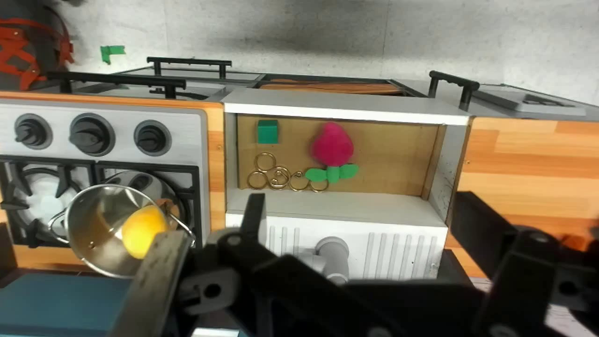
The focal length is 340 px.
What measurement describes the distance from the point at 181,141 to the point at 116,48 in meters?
0.75

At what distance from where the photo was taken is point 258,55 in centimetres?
101.6

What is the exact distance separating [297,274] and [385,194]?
1.691ft

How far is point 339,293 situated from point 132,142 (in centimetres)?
49.3

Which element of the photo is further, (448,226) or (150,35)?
(150,35)

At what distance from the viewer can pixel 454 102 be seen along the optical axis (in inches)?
23.85

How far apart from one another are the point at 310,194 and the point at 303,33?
597mm

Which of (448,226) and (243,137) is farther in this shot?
(243,137)

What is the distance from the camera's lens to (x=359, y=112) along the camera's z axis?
1.560 feet

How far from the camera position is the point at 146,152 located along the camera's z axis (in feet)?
1.65

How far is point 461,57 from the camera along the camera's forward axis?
38.90 inches

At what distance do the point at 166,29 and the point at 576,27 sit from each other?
3.788ft

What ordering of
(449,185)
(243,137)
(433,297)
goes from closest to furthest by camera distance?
1. (433,297)
2. (449,185)
3. (243,137)

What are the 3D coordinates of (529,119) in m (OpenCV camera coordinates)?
(0.296, -0.065, 0.443)

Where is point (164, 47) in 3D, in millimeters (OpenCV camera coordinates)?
(-407, -367, 1027)

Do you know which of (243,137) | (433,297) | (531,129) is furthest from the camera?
(243,137)

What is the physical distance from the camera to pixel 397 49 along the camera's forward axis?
0.99m

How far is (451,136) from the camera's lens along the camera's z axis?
1.668 feet

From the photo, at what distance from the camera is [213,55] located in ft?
3.37

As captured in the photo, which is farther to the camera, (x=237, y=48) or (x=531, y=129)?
(x=237, y=48)

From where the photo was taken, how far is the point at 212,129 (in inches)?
19.33

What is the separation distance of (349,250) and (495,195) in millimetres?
219

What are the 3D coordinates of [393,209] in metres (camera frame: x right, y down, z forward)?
(0.144, 0.061, 0.528)
